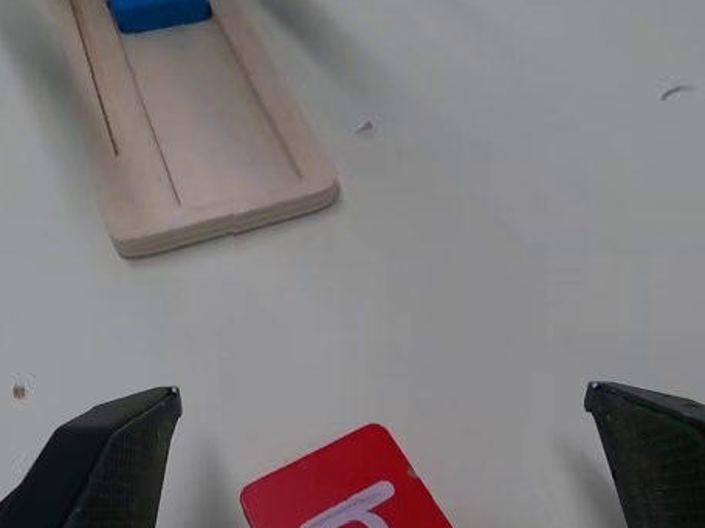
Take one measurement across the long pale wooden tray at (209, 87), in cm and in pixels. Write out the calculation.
Actual span ≈ 5.6 cm
Edge pixels: (90, 117), (275, 71)
Apparent span = √((275 − 90)² + (117 − 71)²) = 191 px
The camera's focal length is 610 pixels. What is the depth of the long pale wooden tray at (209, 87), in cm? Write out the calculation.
Depth = focal length × actual span ÷ apparent span = 610 × 5.6 ÷ 191 = 17.9 cm
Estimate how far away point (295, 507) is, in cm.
11.1
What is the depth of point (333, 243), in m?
0.158
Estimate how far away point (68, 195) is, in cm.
16.2
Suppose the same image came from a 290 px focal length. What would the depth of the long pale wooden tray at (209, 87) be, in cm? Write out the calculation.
Depth = focal length × actual span ÷ apparent span = 290 × 5.6 ÷ 191 = 8.5 cm
